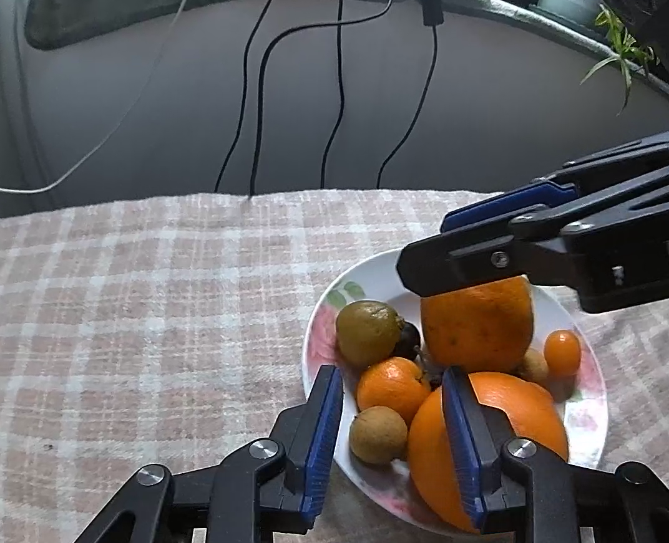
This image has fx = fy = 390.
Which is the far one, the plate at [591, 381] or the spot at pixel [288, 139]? spot at pixel [288, 139]
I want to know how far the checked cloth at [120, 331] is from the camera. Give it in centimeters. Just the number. 20.4
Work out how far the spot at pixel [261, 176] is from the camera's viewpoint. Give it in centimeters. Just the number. 45.4
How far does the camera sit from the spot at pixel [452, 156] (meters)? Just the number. 0.484
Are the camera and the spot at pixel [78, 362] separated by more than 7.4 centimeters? yes
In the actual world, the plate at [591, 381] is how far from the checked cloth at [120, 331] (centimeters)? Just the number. 28.5
